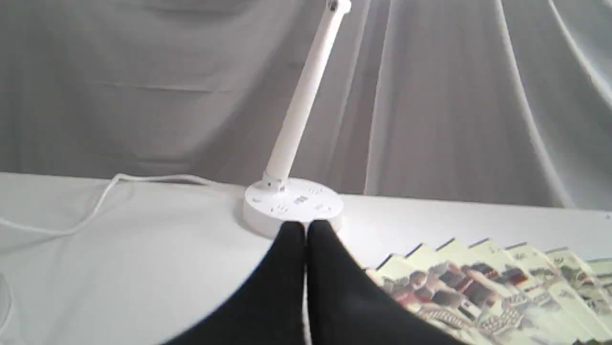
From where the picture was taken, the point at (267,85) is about 4.5 ft away.
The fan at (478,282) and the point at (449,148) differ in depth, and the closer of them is the fan at (478,282).
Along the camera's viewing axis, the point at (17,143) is 4.4 ft out.
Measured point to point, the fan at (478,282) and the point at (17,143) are 4.6 ft apart.
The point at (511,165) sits 5.1 ft from the camera.
